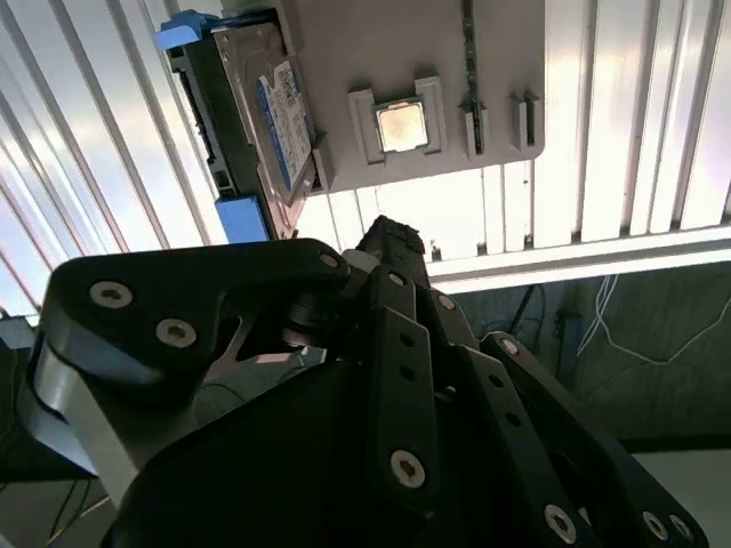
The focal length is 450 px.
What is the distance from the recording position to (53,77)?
337 millimetres

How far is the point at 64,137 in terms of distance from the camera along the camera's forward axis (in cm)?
36.1

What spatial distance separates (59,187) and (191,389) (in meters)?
0.40

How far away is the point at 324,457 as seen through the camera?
71mm

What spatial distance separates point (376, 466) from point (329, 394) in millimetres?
22

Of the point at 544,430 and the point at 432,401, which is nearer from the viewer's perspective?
the point at 432,401

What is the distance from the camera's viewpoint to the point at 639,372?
1.57 metres

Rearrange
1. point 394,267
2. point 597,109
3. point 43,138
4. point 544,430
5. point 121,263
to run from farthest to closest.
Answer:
point 43,138, point 597,109, point 394,267, point 544,430, point 121,263

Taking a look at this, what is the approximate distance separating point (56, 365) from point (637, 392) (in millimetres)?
1904

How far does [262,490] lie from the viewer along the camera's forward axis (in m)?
0.06

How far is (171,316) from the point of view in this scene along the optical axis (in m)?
0.08

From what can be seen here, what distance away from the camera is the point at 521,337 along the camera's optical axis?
59.40 inches

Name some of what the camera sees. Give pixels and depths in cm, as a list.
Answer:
- small square CPU chip (402, 126): 32.4 cm
- disk (274, 109): 24.1 cm

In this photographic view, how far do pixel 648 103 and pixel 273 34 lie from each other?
0.882 ft

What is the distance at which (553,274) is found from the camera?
0.40 metres

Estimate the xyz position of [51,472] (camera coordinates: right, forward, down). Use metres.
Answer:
(-1.416, 2.030, 0.915)

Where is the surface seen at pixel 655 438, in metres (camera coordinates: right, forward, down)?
(1.126, 1.730, 0.651)

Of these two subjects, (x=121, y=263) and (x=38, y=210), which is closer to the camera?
(x=121, y=263)
